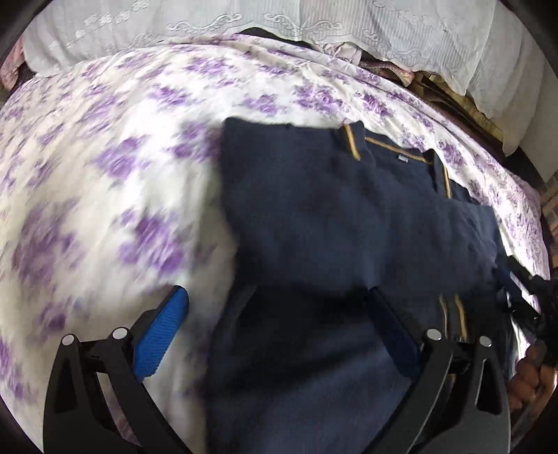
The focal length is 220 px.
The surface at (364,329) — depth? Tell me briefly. Depth: 102 millimeters.
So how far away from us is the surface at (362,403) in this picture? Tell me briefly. The camera is 79 millimeters from the surface at (362,403).
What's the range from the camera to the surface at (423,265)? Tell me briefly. The depth is 125 millimeters.
